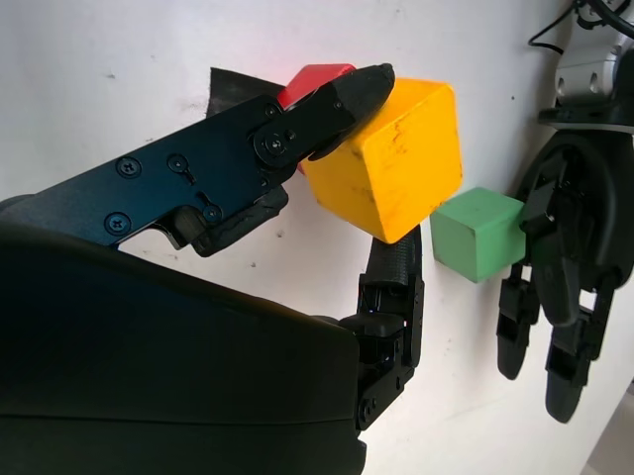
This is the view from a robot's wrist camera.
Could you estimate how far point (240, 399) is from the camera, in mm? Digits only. 66
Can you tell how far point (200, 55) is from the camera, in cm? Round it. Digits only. 20
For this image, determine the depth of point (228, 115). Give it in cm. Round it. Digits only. 8
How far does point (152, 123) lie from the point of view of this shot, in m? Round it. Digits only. 0.20
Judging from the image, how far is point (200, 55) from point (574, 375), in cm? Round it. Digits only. 28
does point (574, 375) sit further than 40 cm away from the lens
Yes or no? no
